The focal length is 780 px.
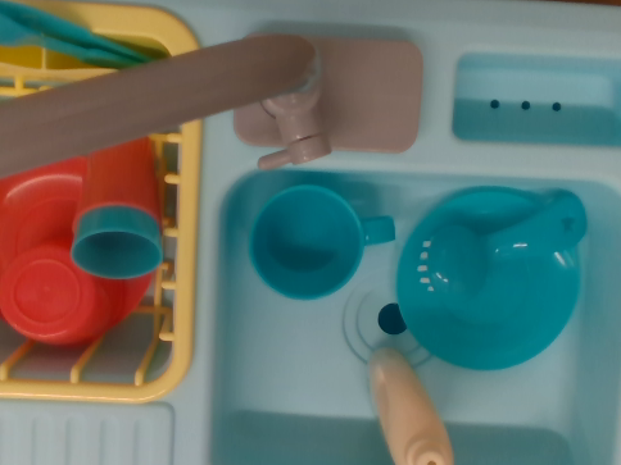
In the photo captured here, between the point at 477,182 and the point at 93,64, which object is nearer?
the point at 93,64

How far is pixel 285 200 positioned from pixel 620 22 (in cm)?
17.9

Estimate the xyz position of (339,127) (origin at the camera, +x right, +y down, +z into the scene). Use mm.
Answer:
(13, -47, 354)

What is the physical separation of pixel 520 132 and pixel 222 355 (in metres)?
0.196

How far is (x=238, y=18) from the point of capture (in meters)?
0.367

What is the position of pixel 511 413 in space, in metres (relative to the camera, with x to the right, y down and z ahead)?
(0.114, 0.103, 0.451)

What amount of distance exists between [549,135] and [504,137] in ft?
0.077

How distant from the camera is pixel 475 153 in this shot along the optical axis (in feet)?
1.228

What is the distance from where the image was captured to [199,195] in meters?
0.367

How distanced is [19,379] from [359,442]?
0.186 meters

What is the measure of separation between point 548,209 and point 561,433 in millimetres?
129

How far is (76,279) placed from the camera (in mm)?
372

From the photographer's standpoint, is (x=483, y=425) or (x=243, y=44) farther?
(x=483, y=425)

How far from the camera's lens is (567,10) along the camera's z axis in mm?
373

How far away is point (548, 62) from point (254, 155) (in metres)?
0.151

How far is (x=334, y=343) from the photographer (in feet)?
1.452

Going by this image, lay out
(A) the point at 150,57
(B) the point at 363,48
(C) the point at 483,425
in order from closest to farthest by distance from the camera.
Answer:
(B) the point at 363,48 < (A) the point at 150,57 < (C) the point at 483,425

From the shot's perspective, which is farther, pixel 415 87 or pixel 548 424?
pixel 548 424

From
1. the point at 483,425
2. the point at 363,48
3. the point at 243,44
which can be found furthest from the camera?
the point at 483,425

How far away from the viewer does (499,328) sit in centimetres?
43.6

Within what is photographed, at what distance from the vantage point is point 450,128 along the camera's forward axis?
374 millimetres

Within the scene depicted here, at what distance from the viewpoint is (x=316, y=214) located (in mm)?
430

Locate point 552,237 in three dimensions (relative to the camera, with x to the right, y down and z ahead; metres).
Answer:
(0.128, 0.003, 0.422)
